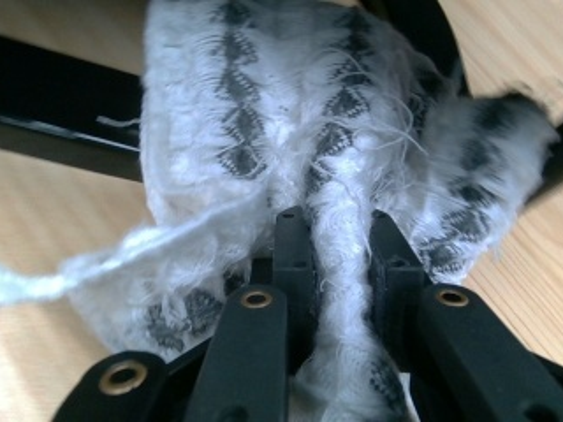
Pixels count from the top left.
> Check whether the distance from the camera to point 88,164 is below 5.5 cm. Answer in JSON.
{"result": false}
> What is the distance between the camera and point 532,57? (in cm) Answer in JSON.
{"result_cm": 23.2}
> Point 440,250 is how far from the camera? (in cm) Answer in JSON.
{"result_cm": 9.4}
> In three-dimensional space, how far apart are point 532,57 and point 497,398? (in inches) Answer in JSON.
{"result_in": 10.1}
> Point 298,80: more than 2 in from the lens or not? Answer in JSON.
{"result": true}
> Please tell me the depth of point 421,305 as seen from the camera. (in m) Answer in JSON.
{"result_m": 0.066}
